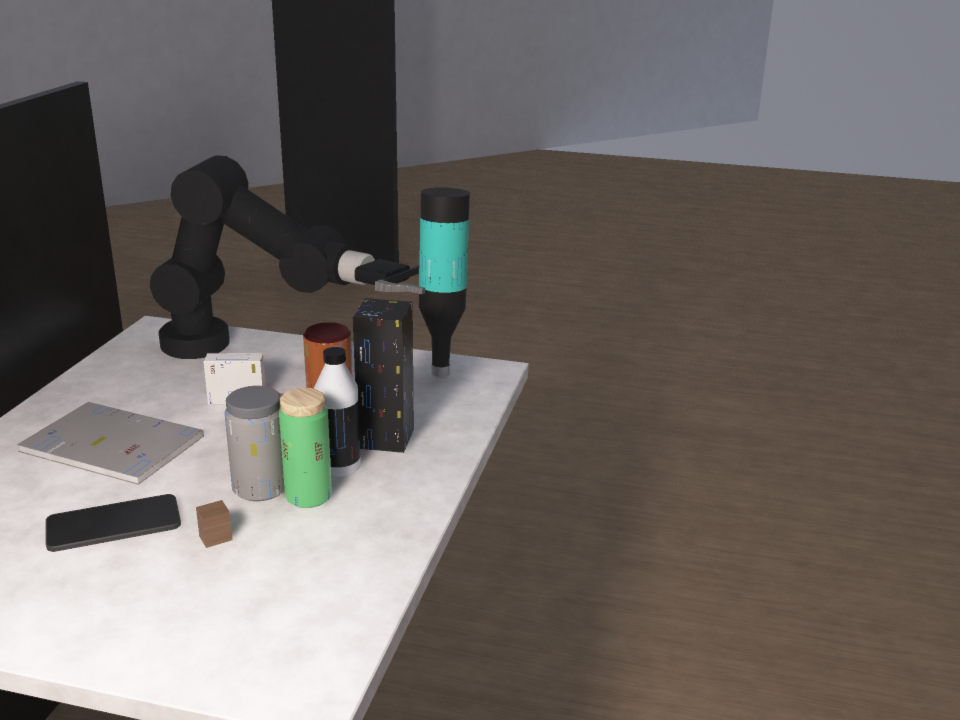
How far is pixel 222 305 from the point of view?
11.989 feet

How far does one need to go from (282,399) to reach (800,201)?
162.31 inches

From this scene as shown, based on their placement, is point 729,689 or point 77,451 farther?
point 729,689

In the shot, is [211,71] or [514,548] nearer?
[514,548]

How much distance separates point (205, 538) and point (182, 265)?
590mm

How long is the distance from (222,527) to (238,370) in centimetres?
37.1

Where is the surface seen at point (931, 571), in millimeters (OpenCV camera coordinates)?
(1012, 474, 2326)

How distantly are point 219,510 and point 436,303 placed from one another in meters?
0.513

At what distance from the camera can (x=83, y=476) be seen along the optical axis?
1421 millimetres

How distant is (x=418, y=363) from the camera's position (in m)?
1.764

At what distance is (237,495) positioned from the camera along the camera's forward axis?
4.506ft

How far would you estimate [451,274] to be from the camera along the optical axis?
1613 millimetres

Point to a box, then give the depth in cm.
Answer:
[384, 373], 144.3 cm

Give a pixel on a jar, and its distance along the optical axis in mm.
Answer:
[254,442], 1328 mm

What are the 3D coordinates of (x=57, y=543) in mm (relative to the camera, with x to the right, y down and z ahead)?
(-516, 224, 1267)

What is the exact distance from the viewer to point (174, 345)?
68.96 inches

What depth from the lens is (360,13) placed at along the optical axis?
359.5cm

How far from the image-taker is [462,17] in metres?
5.232
